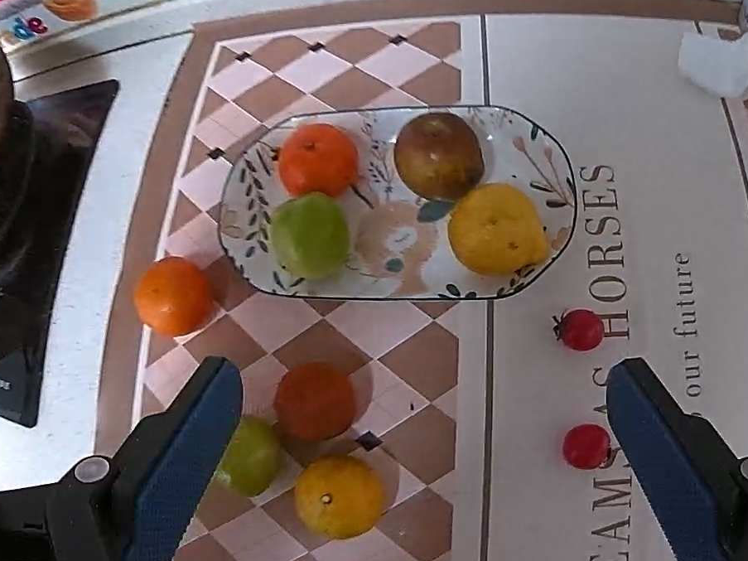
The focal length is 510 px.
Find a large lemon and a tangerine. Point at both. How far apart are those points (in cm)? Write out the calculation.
Large lemon: at (497, 234), depth ~ 31.9 cm
Tangerine: at (317, 160), depth ~ 36.9 cm
Offset across the image ~ 13.5 cm
Depth offset = 36.9 - 31.9 = 5.0 cm
Straight-line distance = sqrt(offset across the image**2 + depth offset**2) = sqrt(13.5**2 + 5.0**2) = 14.4 cm
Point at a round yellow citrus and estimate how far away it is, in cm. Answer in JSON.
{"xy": [335, 493], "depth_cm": 27.4}
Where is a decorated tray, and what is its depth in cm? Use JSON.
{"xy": [400, 253], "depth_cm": 38.1}
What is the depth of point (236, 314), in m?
0.39
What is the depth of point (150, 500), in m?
0.07
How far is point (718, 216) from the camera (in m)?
0.37
